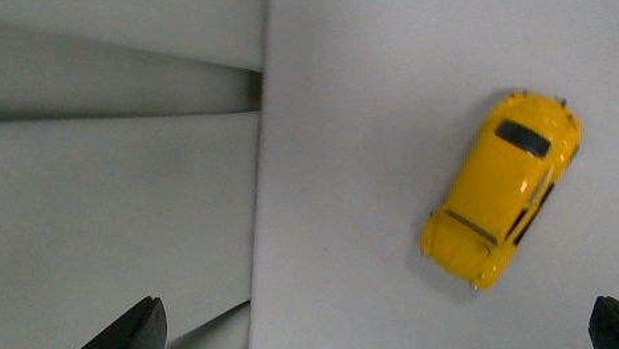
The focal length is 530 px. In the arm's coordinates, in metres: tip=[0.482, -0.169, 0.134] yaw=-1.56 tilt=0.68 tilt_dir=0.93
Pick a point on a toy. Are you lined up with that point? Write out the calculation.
Toy: at (524, 149)
Where the gripper would land if lowered straight down: (536, 197)
Offset right in the image ~ -0.007 m
Offset up in the image ~ 0.022 m
Image right, in the arm's axes = (cos(yaw), sin(yaw)) = (cos(-1.56), sin(-1.56)) = (0.011, -1.000)
Image up, in the arm's axes = (-sin(yaw), cos(yaw)) = (1.000, 0.011)
Move = offset right * image right + offset up * image up = -0.007 * (0.011, -1.000) + 0.022 * (1.000, 0.011) = (0.022, 0.007) m
Goal = tip + move = (0.482, -0.169) + (0.022, 0.007) = (0.504, -0.162) m
Distance to move = sqrt(0.022**2 + 0.007**2) = 0.023 m
Lined up (within 0.02 m)? 0.023 >= 0.02, so no
